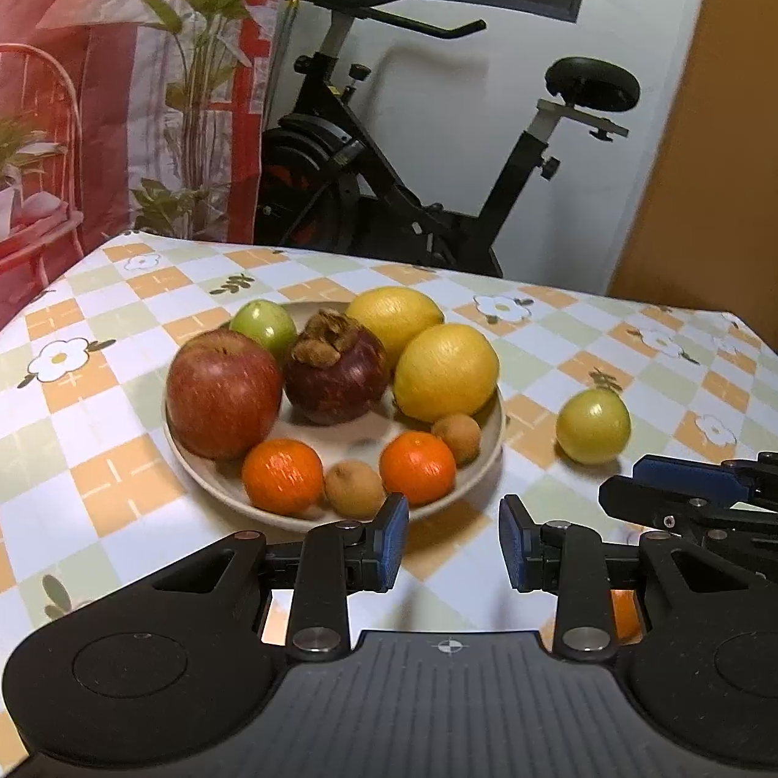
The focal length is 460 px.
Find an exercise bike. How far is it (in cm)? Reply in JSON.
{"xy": [318, 151], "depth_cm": 97.3}
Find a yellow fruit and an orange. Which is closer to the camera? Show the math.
Yellow fruit: at (448, 370), depth ≈ 24.3 cm
Orange: at (417, 467), depth ≈ 20.7 cm
Compare the depths: 20.7 < 24.3
Closer to the camera: orange
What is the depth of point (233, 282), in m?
0.37
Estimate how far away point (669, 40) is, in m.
0.80
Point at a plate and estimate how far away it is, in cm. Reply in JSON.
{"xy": [359, 439], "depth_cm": 24.6}
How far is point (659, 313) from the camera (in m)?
0.52
